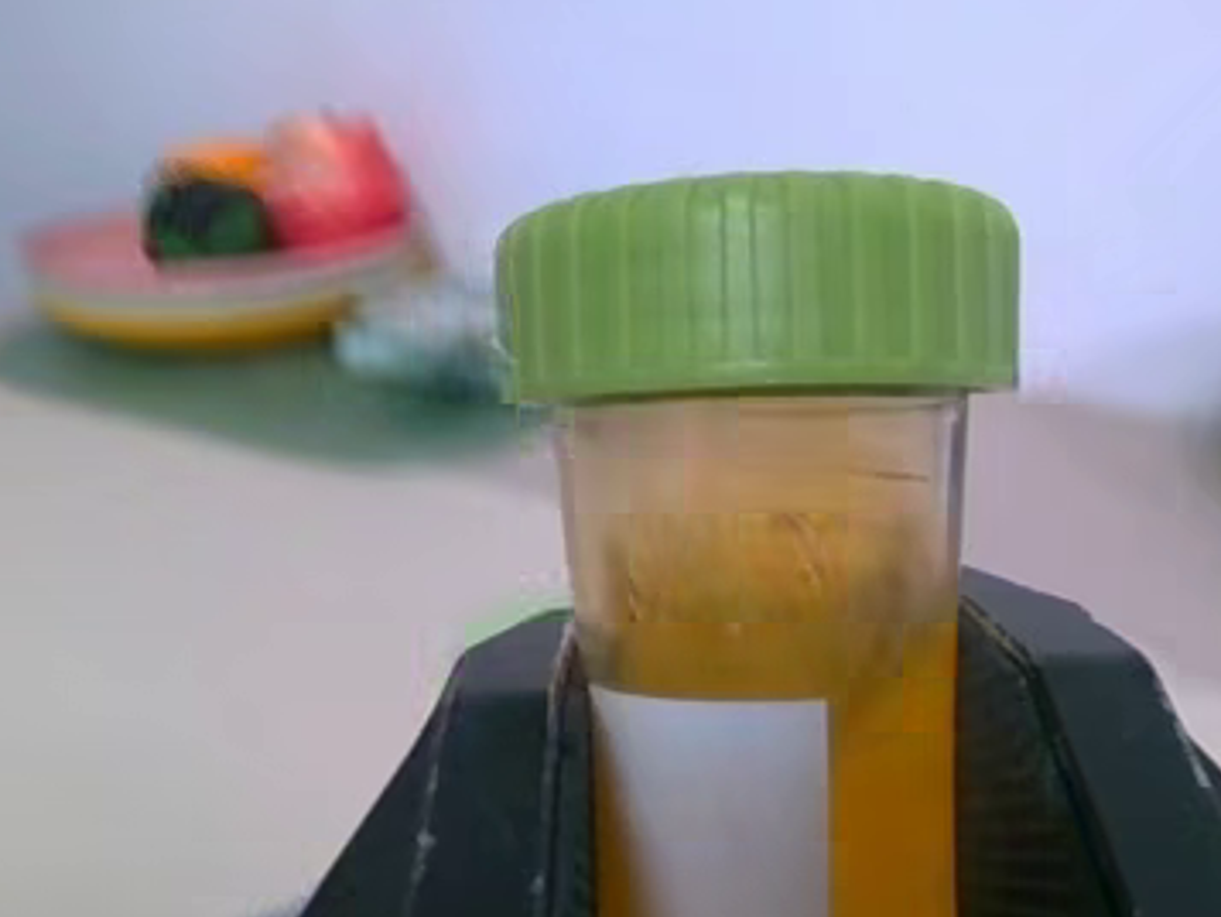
Query: The green cap at (x=723, y=278) — how wide is it in reality? No need to be exact.
Result: 1 centimetre.
Query: What would a ruler say the green cap at (x=723, y=278) is, lengthwise? No need to be exact.
Result: 3 centimetres.
Query: Can you tell how far the green cap at (x=723, y=278) is from the camera? No need to be exact.
Result: 7 centimetres.
